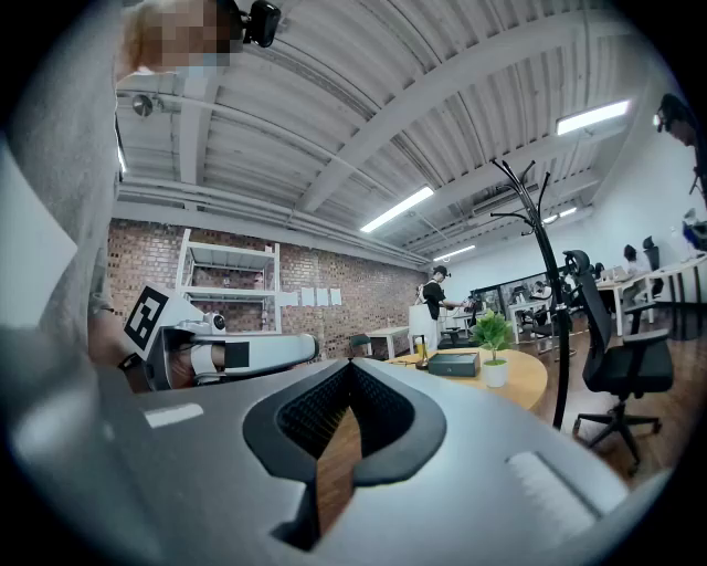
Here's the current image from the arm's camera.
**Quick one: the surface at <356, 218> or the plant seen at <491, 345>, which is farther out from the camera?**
surface at <356, 218>

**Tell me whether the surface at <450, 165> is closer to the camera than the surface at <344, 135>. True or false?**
false

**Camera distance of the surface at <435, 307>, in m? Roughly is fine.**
2.4

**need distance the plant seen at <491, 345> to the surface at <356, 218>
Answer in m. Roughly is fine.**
3.2

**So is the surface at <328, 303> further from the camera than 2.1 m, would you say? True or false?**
true

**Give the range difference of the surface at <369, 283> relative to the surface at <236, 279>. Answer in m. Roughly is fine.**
1.8

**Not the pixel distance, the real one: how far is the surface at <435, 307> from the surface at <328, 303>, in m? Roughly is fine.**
1.8

